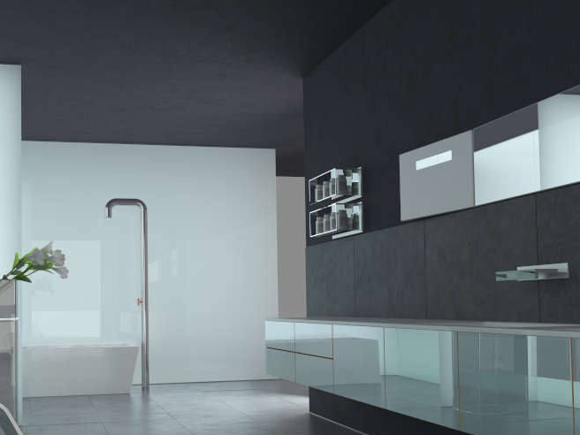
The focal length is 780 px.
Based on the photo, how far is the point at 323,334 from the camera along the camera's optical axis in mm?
6206

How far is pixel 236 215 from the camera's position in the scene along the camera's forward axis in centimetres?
1267

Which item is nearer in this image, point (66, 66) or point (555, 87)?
point (555, 87)

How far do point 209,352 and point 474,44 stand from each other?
25.8 ft

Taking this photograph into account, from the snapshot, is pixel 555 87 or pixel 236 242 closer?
pixel 555 87

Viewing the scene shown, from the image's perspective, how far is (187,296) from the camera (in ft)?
40.3

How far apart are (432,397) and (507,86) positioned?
2082 mm

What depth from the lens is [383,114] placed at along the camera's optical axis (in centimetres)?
703

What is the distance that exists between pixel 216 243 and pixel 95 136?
8.29 feet

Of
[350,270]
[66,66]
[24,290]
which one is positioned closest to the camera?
[350,270]

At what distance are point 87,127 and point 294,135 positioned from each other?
3129 mm

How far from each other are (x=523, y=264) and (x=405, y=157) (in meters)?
1.65

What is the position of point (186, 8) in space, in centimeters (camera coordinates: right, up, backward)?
(-90, 180, -687)

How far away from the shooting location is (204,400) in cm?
982

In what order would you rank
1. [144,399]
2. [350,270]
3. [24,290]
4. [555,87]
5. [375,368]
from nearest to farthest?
[555,87], [375,368], [350,270], [144,399], [24,290]

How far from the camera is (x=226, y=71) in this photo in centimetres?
872

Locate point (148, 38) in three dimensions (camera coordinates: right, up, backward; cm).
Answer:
(-137, 172, -758)

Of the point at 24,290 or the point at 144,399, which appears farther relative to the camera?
the point at 24,290

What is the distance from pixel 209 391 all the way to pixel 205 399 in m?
0.94

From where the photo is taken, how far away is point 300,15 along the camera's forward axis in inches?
282

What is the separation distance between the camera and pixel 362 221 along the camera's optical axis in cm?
738

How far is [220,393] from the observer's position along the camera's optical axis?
1062 cm

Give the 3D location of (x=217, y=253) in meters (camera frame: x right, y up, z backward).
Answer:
(-1.16, -0.57, -12.51)
